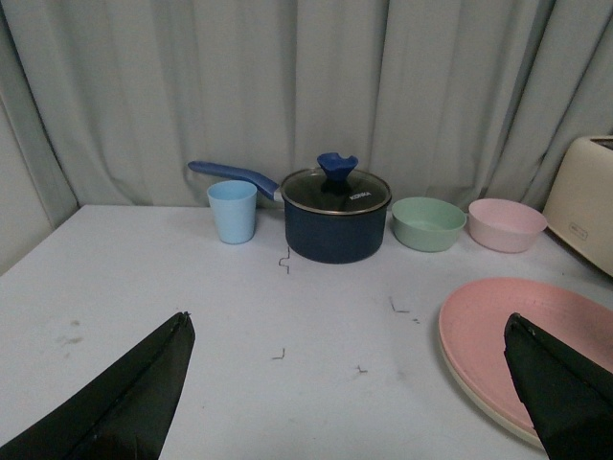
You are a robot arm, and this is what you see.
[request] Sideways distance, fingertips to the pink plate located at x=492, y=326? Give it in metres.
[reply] right 0.213 metres
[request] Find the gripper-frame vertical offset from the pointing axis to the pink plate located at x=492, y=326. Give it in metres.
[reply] down 0.249 metres
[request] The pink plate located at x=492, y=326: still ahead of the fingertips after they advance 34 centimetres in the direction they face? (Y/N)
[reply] N
